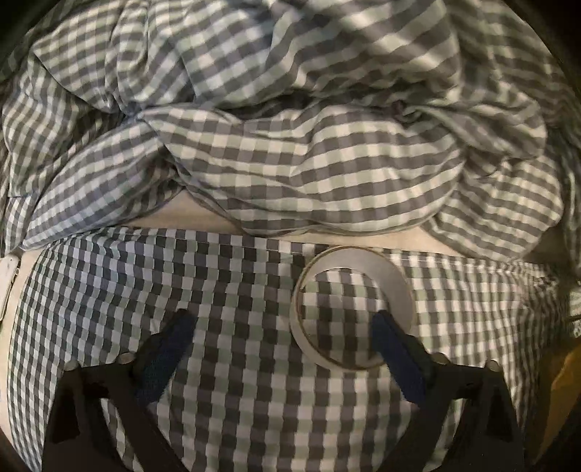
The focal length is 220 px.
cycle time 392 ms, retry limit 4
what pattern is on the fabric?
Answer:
It has a small gingham-style check in dark grey and white.
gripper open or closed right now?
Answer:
Open, fingers spread apart
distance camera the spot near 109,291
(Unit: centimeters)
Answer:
15.8 cm, roughly.
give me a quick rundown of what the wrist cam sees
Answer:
Two dark gripper fingers reach in from the bottom edge over a dark-and-white checked fabric lying fairly flat. A pale ring with an open centre rests on it near the right finger. Behind that, more checked cloth is bunched up in thick folds across the top.
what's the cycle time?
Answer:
392 ms
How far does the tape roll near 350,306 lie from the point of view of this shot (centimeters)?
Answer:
Depth: 16.4 cm.
